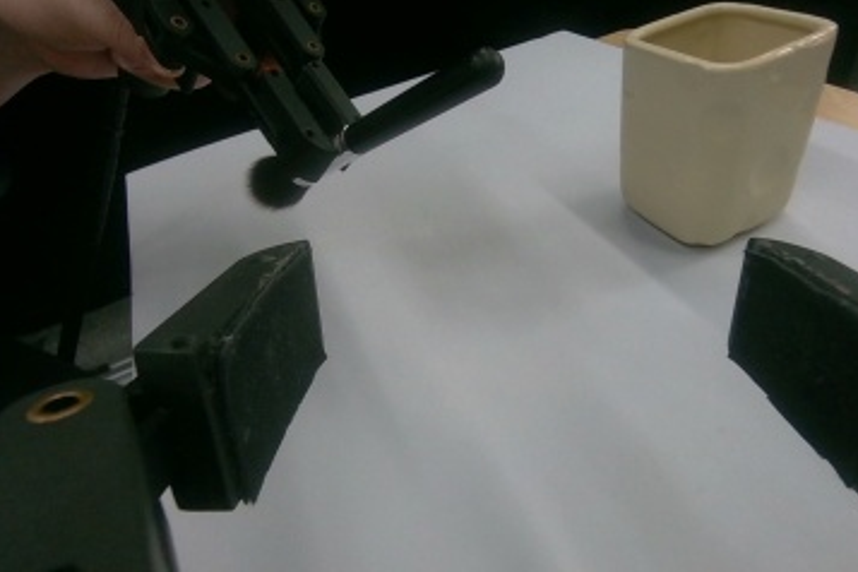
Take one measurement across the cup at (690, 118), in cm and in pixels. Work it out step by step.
True span ≈ 9.9 cm
Opposite edges: (620, 105), (807, 140)
Span in pixels = √((807 − 620)² + (140 − 105)²) = 190 px
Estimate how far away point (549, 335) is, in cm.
27.2
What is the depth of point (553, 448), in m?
0.223
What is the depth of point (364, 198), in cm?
40.1
